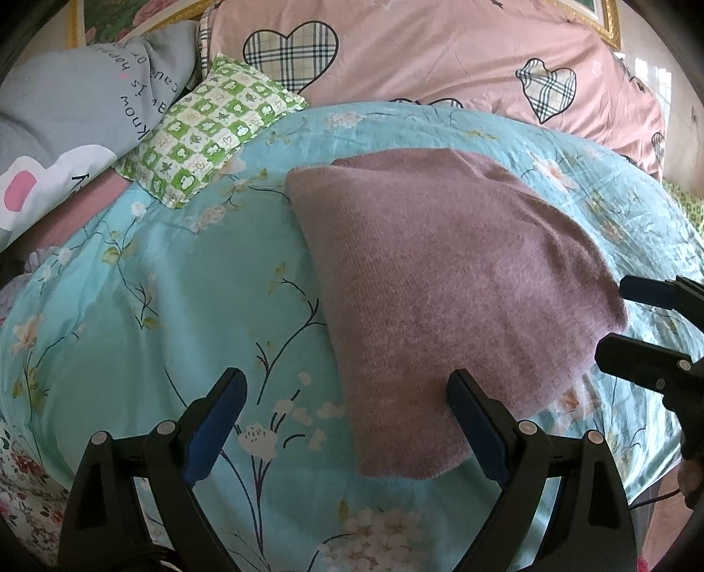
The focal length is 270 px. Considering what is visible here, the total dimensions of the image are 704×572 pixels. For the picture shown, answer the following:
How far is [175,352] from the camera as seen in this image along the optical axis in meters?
0.18

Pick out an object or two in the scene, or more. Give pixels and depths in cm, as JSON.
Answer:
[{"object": "turquoise floral bedspread", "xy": [145, 308], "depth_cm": 22.1}, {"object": "green-and-white checked pillow", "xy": [206, 131], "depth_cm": 37.8}, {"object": "mauve knitted sweater", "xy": [445, 290], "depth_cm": 13.9}]

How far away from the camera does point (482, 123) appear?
43.3cm

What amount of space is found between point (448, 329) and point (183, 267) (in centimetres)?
26.3

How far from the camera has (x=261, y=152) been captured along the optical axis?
0.41 meters

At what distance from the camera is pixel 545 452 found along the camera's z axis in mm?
51

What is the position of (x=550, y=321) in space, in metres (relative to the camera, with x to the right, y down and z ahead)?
(0.115, 0.015, 0.123)

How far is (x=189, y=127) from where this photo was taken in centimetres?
36.6

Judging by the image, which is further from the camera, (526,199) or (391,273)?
(526,199)

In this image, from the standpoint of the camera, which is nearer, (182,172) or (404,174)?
(404,174)

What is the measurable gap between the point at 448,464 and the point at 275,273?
7.70 inches

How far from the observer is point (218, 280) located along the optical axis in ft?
0.77

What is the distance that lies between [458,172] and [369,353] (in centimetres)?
21.1

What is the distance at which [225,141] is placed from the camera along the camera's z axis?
15.58 inches

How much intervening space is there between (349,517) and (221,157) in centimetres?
51.0

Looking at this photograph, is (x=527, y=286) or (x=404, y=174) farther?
(x=404, y=174)

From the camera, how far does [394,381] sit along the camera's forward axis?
123 millimetres

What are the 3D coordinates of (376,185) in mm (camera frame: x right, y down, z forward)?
(24, -92, 214)
